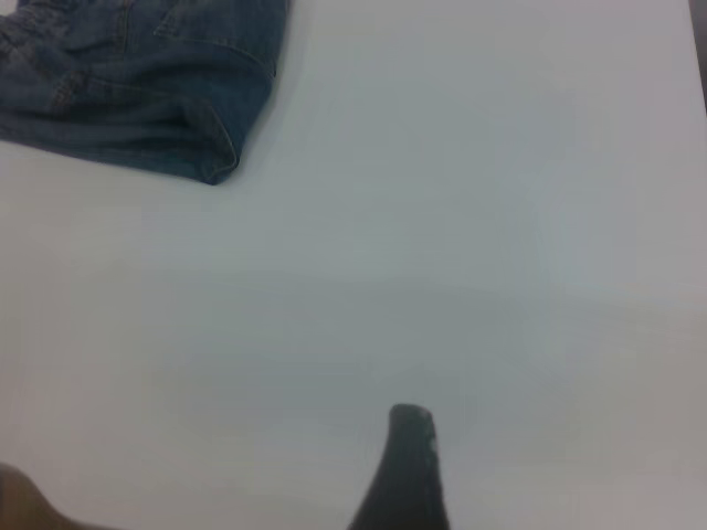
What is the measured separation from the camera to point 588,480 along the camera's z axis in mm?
390

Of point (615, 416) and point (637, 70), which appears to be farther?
point (637, 70)

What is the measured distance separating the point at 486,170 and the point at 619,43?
0.629ft

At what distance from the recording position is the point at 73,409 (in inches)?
16.79

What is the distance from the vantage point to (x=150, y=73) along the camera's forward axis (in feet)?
1.758

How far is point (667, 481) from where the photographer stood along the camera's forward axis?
388 mm

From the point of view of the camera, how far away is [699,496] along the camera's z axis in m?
0.383

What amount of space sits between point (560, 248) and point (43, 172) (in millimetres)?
400

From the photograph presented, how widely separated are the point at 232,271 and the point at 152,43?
0.738ft

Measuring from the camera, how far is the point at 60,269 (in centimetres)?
48.2

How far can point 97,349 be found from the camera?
0.449 metres

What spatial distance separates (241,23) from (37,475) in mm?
388

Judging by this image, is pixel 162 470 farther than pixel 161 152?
No

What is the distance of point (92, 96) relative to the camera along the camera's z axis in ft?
1.768

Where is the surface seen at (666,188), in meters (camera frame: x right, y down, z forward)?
(0.236, -0.061, 0.503)

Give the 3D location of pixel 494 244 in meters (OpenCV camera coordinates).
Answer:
(0.105, -0.019, 0.482)

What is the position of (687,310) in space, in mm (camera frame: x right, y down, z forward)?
(224, 26, 447)

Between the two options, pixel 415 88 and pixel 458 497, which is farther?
pixel 415 88

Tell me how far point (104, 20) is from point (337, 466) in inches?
16.49

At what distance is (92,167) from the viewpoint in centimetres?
53.8

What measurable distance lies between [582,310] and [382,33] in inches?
12.50
